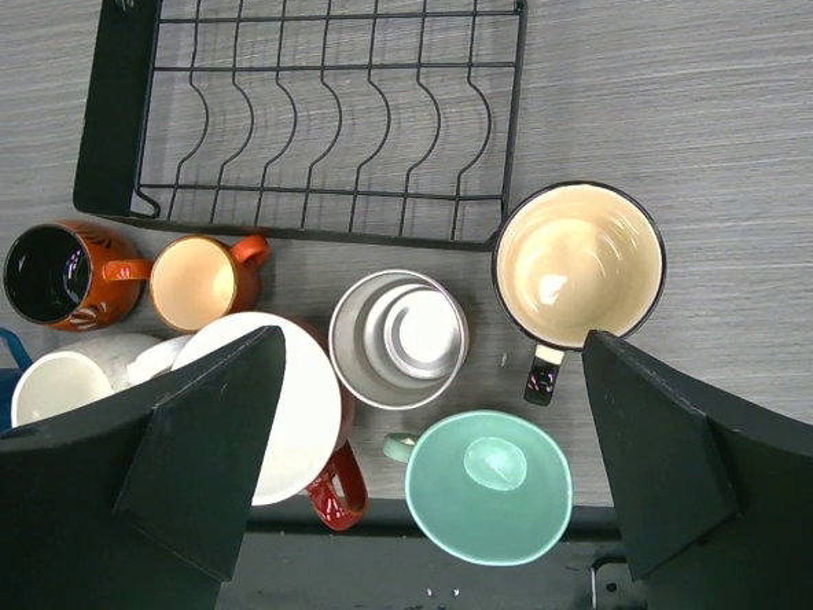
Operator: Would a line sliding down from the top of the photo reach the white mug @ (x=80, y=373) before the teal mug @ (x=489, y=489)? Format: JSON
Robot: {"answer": "yes"}
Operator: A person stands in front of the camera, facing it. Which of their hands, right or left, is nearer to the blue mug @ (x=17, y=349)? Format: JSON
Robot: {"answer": "right"}
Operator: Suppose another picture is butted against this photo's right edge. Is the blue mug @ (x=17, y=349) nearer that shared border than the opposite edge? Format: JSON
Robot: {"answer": "no"}
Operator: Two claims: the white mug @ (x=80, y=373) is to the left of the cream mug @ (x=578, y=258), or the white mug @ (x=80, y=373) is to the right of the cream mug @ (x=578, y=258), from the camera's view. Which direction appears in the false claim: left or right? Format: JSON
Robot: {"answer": "right"}
